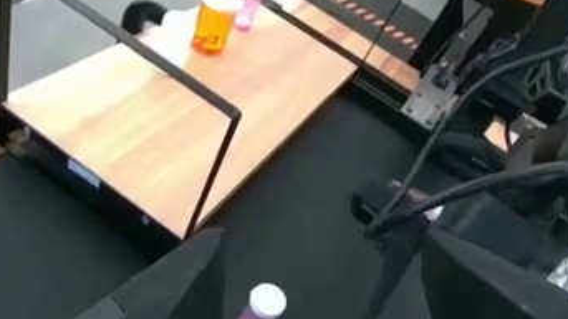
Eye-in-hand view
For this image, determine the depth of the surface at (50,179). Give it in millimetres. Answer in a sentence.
The surface at (50,179) is at a depth of 466 mm.
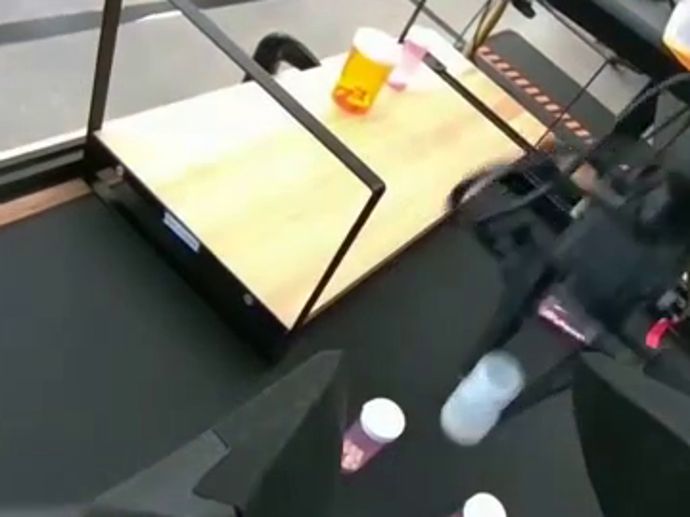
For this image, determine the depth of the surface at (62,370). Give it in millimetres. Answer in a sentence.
The surface at (62,370) is at a depth of 381 mm.
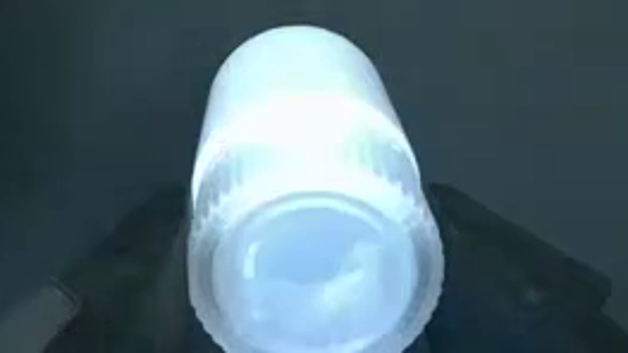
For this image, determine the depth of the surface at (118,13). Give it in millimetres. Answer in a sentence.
The surface at (118,13) is at a depth of 192 mm.
